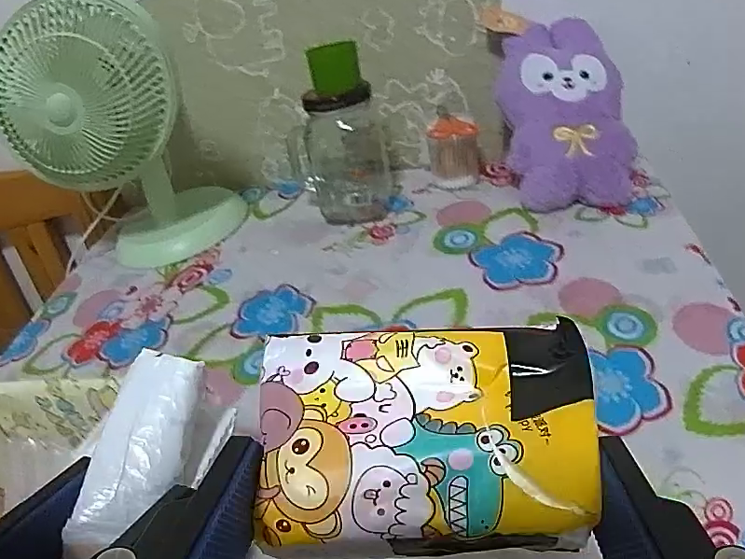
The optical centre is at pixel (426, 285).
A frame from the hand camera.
### Locate the yellow cartoon-printed tissue pack in 3D relative to the camera. Output x, y, z in m, where the axes are x right, y down, z forward.
-0.001, 0.028, 0.111

